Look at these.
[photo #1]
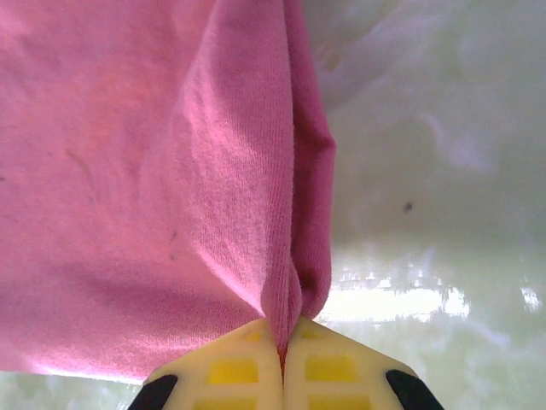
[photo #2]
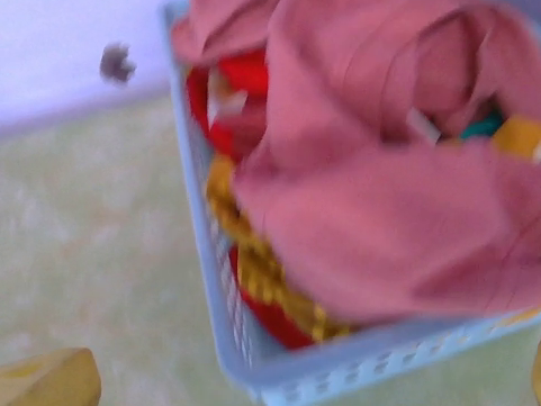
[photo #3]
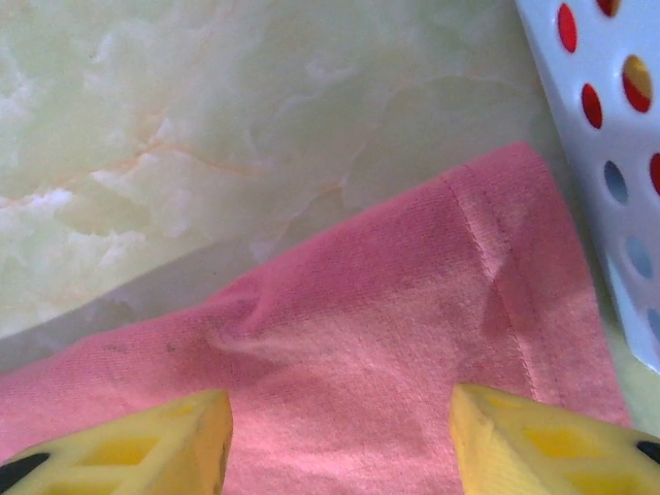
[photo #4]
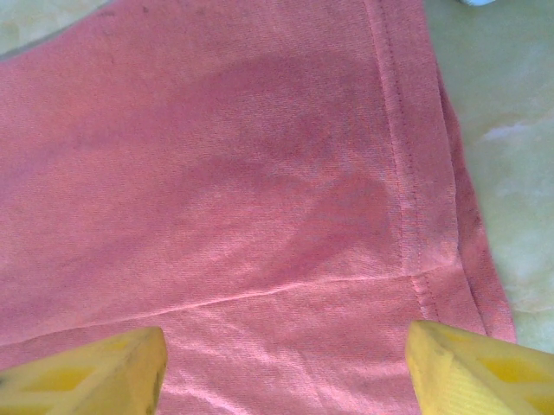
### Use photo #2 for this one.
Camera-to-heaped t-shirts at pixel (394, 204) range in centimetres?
16.1

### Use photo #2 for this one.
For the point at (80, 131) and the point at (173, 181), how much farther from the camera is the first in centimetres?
5.8

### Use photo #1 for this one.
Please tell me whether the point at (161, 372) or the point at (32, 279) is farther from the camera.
point at (32, 279)

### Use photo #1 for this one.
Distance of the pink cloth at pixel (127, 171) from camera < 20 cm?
yes

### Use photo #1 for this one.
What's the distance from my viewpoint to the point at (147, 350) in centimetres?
14.5

